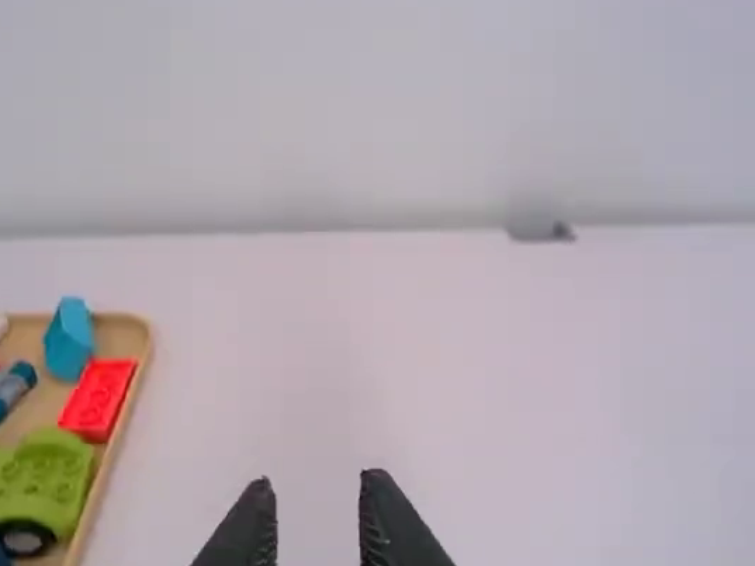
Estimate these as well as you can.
**Question:** Left or right: where is the red block relative to the jaws?
A: right
B: left
**Answer:** B: left

